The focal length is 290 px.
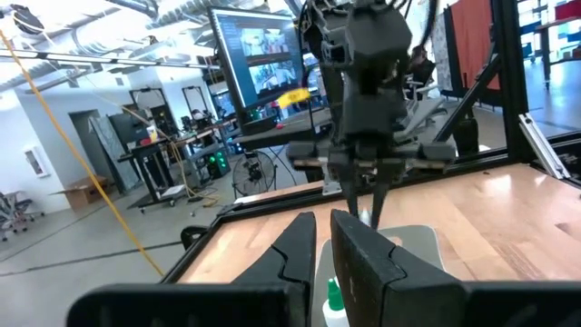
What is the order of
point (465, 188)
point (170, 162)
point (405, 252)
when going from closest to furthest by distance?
point (405, 252), point (465, 188), point (170, 162)

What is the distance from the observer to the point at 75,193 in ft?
17.588

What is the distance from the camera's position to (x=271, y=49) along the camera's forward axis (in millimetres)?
1479

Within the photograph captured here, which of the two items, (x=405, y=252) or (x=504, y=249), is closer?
(x=405, y=252)

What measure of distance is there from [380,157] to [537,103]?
4.351 meters

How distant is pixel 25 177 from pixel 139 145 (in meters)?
3.054

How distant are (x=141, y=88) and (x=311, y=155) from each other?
18.925 ft

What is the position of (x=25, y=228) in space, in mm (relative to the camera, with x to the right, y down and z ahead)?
(-4726, 1094, 5155)

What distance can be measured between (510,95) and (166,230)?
342.7 cm

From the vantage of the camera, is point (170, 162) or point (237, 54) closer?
point (237, 54)

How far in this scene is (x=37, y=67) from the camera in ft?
15.206

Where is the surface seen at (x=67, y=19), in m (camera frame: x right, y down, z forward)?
(-3.124, -2.042, 4.038)

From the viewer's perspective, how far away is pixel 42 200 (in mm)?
5416

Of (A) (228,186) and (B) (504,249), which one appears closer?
(B) (504,249)

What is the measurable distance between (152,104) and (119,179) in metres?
1.601

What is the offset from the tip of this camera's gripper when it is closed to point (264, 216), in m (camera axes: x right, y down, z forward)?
(-0.083, 0.110, 0.655)

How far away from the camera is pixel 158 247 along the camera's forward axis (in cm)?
294.4

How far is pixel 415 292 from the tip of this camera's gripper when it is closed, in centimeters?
6.2

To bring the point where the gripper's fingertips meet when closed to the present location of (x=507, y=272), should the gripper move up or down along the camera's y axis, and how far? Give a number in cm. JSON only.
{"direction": "down", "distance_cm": 11.6}

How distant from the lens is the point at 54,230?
469.6 centimetres

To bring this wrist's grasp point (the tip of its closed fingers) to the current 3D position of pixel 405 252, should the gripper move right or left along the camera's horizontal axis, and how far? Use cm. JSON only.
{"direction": "right", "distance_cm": 1.7}

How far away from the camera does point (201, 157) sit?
15.645ft

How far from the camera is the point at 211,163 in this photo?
4819 mm

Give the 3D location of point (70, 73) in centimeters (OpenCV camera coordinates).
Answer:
(-385.9, -162.4, 504.9)

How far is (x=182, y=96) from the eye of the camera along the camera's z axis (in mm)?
5259

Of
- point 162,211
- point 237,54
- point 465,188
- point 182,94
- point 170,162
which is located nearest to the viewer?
point 465,188

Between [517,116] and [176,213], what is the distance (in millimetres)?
3848
